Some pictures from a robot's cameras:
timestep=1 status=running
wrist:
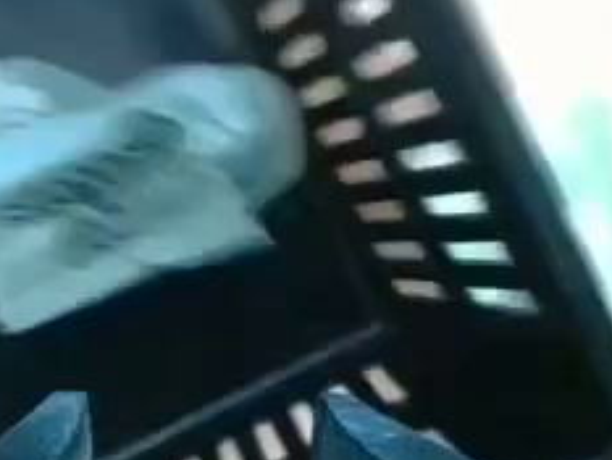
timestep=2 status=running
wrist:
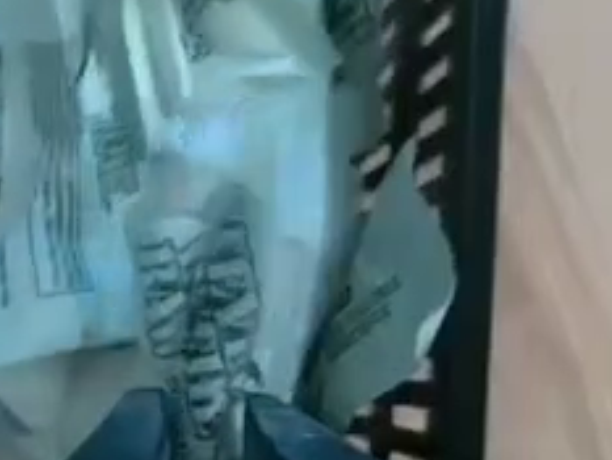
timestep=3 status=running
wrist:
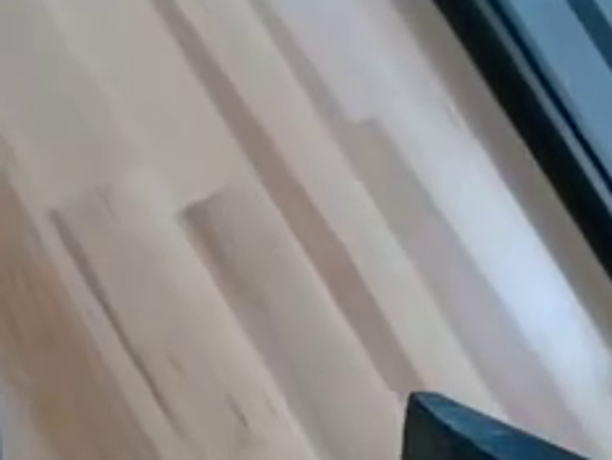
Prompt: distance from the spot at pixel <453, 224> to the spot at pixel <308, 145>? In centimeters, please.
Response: 8 centimeters

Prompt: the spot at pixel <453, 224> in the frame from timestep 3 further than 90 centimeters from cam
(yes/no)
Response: No

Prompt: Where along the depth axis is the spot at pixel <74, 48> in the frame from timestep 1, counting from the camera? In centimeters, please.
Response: 15 centimeters

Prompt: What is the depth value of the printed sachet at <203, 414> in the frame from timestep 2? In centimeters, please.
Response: 11 centimeters

